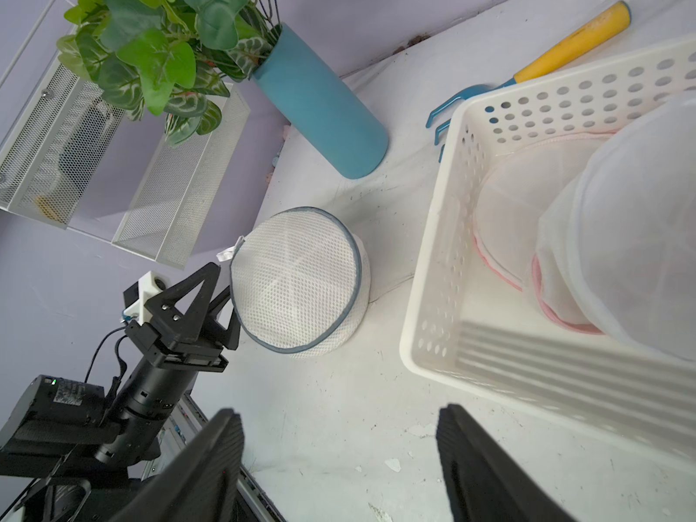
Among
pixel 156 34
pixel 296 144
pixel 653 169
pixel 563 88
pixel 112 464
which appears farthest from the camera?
pixel 296 144

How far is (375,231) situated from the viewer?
435mm

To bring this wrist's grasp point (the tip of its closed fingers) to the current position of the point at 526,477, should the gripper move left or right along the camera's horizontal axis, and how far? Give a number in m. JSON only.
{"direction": "right", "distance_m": 0.044}

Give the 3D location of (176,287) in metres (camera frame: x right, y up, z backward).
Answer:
(-0.184, -0.026, -0.307)

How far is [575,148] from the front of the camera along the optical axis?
0.288m

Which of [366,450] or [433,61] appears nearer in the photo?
[366,450]

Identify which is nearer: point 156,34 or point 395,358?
point 156,34

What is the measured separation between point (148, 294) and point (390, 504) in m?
0.341

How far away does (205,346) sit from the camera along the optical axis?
31.0 centimetres

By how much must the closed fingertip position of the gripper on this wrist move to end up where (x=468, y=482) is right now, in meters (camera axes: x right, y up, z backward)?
(0.034, -0.005, 0.018)

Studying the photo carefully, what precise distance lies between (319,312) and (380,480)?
17.7cm

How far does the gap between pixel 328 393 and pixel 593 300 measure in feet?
0.997

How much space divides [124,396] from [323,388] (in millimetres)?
225

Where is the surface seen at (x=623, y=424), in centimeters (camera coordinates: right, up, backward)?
(19.8, -11.0, -22.2)

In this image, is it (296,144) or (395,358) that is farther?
(296,144)

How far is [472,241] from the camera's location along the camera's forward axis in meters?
0.327

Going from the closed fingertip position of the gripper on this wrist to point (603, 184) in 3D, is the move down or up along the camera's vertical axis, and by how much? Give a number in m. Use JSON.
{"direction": "up", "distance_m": 0.095}

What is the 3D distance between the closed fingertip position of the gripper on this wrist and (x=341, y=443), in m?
0.306

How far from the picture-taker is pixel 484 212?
293 millimetres

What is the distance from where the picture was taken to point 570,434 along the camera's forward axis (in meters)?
0.238

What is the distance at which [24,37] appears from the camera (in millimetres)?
423

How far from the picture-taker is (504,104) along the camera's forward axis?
288 millimetres

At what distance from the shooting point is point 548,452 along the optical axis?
0.242 meters

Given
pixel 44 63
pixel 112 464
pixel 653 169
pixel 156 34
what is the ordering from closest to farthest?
1. pixel 653 169
2. pixel 156 34
3. pixel 112 464
4. pixel 44 63

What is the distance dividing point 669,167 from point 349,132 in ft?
1.060

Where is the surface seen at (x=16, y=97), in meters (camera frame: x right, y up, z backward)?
(-0.505, 0.232, -0.419)
